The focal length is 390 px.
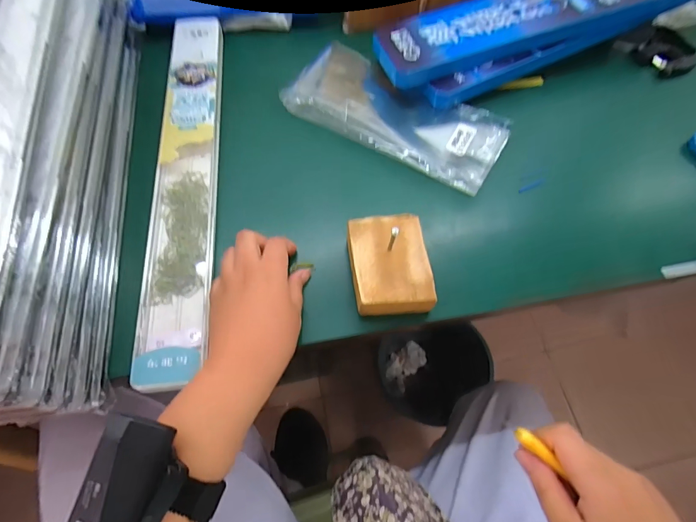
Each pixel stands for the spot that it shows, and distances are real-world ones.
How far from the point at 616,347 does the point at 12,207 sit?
1.35 metres

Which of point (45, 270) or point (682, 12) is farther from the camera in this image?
point (682, 12)

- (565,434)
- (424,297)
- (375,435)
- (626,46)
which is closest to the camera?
(565,434)

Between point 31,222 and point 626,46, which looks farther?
point 626,46

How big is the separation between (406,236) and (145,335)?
0.24 metres

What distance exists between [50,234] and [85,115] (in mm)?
131

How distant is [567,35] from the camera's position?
470 mm

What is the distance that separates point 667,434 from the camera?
103.5 cm

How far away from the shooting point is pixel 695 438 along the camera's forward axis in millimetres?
978

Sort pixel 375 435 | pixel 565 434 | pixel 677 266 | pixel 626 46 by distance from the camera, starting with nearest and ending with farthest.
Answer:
1. pixel 565 434
2. pixel 677 266
3. pixel 626 46
4. pixel 375 435

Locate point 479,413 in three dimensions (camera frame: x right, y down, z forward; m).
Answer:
(0.179, 0.208, 0.528)

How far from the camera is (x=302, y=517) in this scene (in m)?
0.51

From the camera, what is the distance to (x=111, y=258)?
0.36 meters

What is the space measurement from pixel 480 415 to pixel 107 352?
1.471 ft

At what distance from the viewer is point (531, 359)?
104.1 cm

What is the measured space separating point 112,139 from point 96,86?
0.05 m

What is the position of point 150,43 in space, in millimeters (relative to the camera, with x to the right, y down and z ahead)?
(-258, -283, 508)

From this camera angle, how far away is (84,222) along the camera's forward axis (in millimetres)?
324

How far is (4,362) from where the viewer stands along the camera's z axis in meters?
0.23

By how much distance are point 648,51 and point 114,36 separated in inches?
26.29

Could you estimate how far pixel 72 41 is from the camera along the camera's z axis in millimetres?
355

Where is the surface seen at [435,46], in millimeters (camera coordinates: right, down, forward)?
(103, -251, 455)

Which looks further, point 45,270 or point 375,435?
point 375,435
